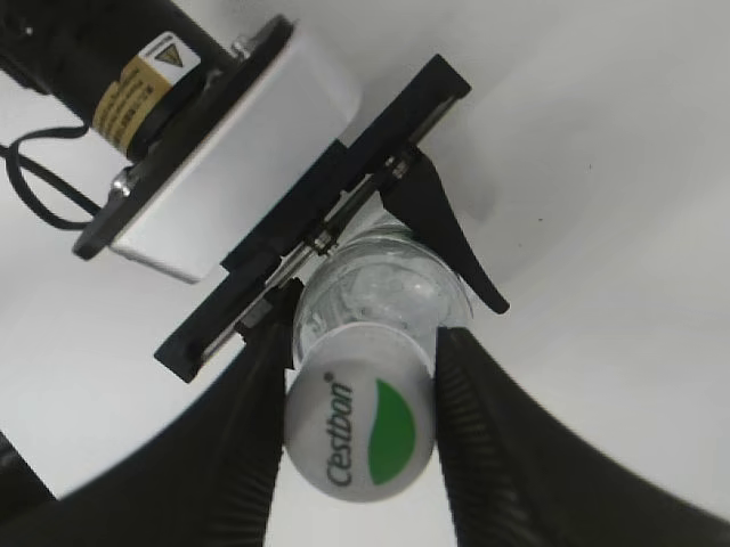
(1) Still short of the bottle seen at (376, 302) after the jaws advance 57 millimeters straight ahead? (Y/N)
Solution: N.
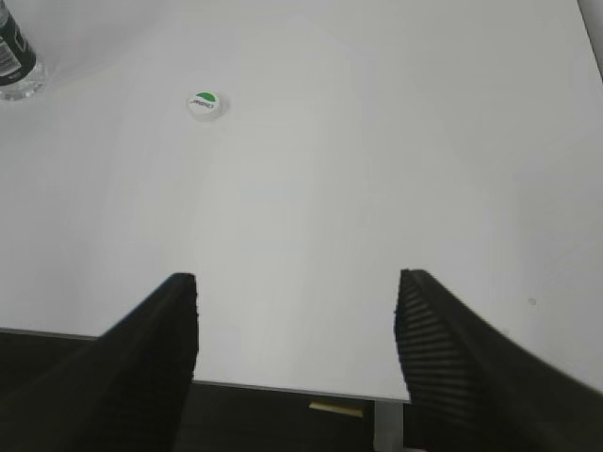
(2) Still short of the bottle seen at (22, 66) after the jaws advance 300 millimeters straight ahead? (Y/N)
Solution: Y.
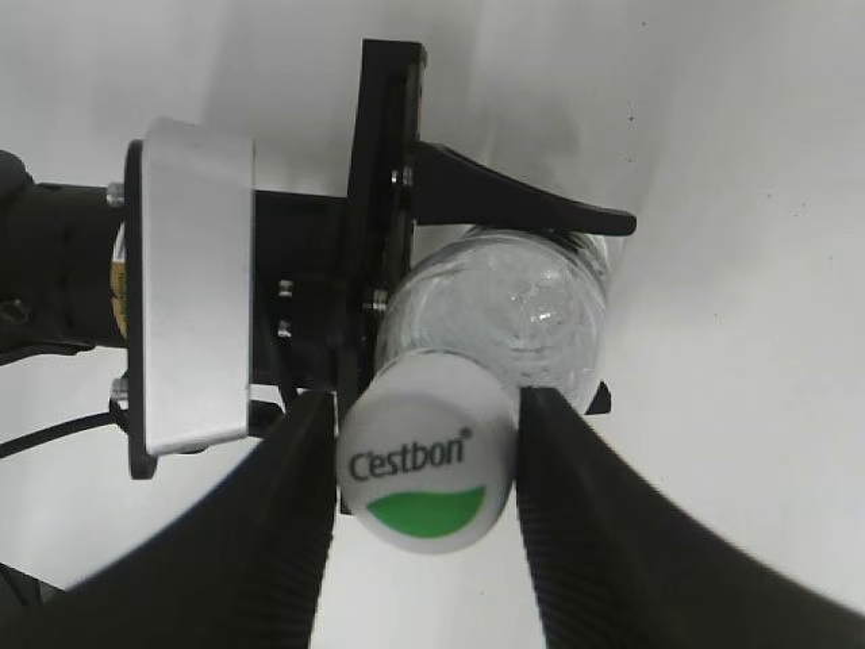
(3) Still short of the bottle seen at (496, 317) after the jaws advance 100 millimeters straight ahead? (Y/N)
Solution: N.
